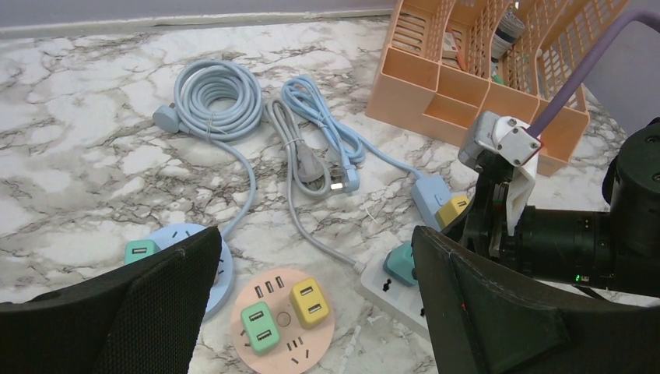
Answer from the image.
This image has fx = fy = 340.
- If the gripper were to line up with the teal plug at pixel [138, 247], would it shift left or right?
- left
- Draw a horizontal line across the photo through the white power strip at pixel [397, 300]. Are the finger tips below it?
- no
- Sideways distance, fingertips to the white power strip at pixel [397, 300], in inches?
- right: 3.2 in
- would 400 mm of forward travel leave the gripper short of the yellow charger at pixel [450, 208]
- no
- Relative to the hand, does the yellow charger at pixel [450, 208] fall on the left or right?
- right
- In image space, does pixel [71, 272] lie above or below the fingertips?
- below
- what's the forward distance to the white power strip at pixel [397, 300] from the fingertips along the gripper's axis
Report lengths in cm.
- roughly 6.9 cm
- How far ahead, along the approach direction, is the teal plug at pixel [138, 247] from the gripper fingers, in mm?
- roughly 81 mm
